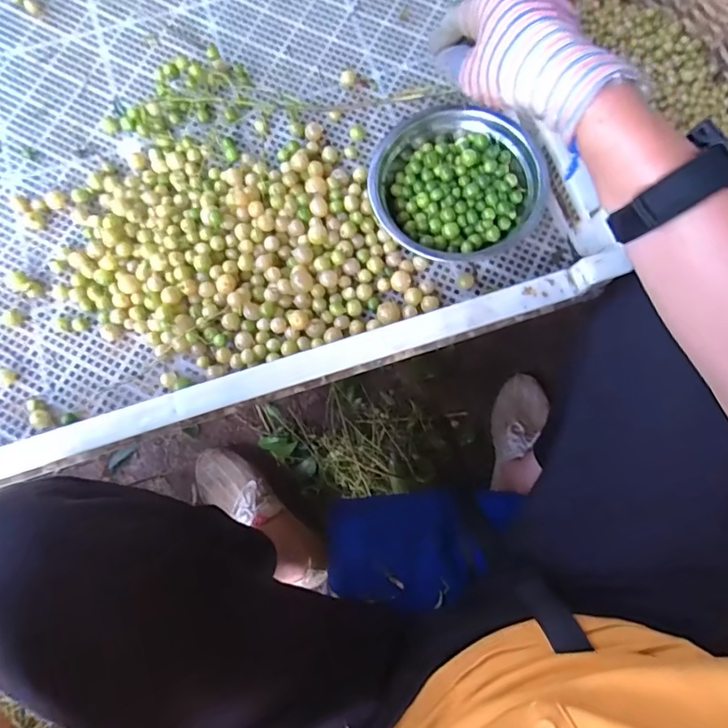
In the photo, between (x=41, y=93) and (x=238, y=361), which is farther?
(x=41, y=93)

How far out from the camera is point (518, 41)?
312 mm

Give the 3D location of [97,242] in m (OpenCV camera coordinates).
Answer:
(-0.246, -0.112, 0.464)

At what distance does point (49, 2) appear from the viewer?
1.708ft

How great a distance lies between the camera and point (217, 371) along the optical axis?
0.433 m

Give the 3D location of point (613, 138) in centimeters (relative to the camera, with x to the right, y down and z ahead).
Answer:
(14.3, -13.0, 29.0)

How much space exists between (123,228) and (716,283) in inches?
18.05

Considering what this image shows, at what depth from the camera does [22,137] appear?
1.638ft

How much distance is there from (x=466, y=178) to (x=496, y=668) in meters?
0.387

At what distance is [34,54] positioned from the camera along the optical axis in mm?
515

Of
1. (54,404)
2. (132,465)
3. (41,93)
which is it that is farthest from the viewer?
(132,465)

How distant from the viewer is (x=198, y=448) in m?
0.743

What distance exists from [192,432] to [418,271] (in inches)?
17.81

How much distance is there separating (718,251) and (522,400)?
0.462 meters

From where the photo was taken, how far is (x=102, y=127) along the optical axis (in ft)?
1.651

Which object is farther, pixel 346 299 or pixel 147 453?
pixel 147 453

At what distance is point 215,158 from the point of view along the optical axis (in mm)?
491

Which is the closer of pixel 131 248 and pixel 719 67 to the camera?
pixel 131 248

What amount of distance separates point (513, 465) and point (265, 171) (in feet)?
1.488

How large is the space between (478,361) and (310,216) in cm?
42.5

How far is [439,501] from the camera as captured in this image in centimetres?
55.2

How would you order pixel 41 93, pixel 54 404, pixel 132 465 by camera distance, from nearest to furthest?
1. pixel 54 404
2. pixel 41 93
3. pixel 132 465

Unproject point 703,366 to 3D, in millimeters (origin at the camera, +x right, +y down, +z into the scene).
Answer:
(207, 1, 307)
